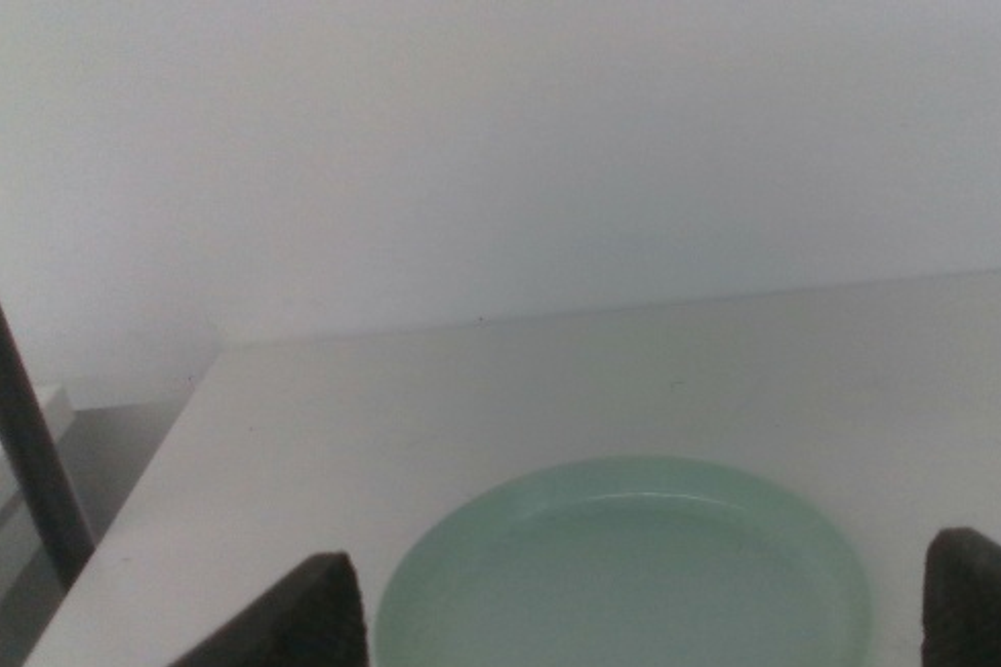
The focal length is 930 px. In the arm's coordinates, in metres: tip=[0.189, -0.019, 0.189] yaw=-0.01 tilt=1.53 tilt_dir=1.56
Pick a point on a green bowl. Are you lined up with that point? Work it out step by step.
Green bowl: at (622, 598)
Where the gripper would land if lowered vertically: below the image
Gap right in the image ~ -0.011 m
Gap up in the image ~ 0.209 m
Image right, in the arm's axes = (cos(yaw), sin(yaw)) = (cos(-0.01), sin(-0.01)) = (1.000, -0.010)
Image up, in the arm's axes = (-sin(yaw), cos(yaw)) = (0.010, 1.000)
Move = gap right * image right + gap up * image up = -0.011 * (1.000, -0.010) + 0.209 * (0.010, 1.000) = (-0.009, 0.209) m
Goal = tip + move = (0.189, -0.019) + (-0.009, 0.209) = (0.180, 0.190) m
Length of the move = sqrt((-0.009)**2 + 0.209**2) = 0.209 m
Lined up (within 0.02 m)? 0.209 >= 0.02, so no
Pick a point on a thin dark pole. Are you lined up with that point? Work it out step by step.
Thin dark pole: at (17, 413)
Where the gripper would land if lowered vertically: below the image
Gap right in the image ~ -0.272 m
Gap up in the image ~ 0.269 m
Image right, in the arm's axes = (cos(yaw), sin(yaw)) = (cos(-0.01), sin(-0.01)) = (1.000, -0.010)
Image up, in the arm's axes = (-sin(yaw), cos(yaw)) = (0.010, 1.000)
Move = gap right * image right + gap up * image up = -0.272 * (1.000, -0.010) + 0.269 * (0.010, 1.000) = (-0.269, 0.272) m
Goal = tip + move = (0.189, -0.019) + (-0.269, 0.272) = (-0.080, 0.253) m
Length of the move = sqrt((-0.269)**2 + 0.272**2) = 0.383 m
Lined up (within 0.02 m)? 0.383 >= 0.02, so no
